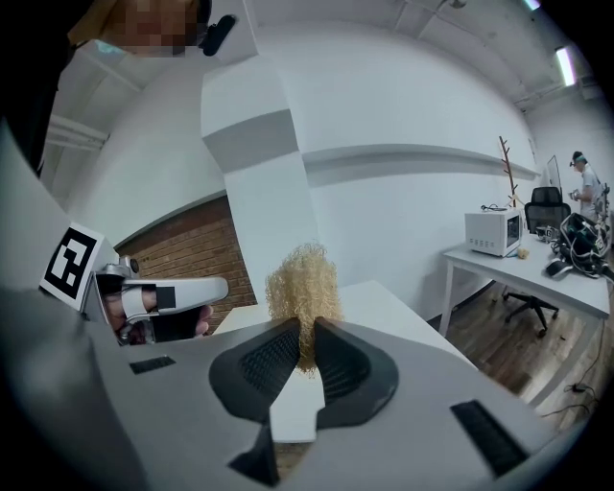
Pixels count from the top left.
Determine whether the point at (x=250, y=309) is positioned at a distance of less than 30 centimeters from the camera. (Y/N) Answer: N.
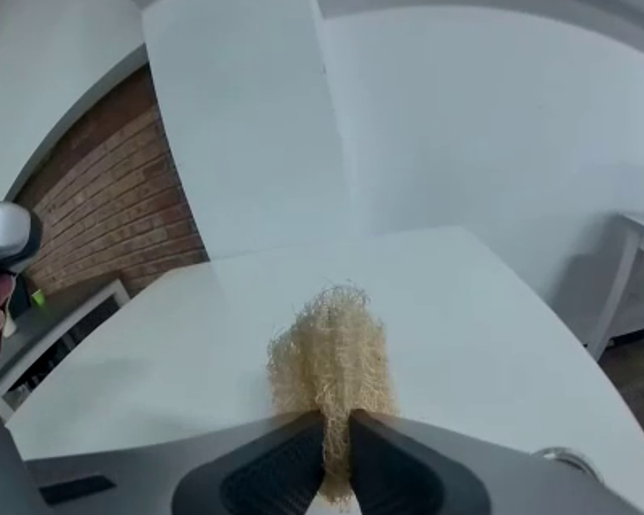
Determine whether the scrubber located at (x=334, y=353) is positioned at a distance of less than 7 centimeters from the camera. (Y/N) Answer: N.
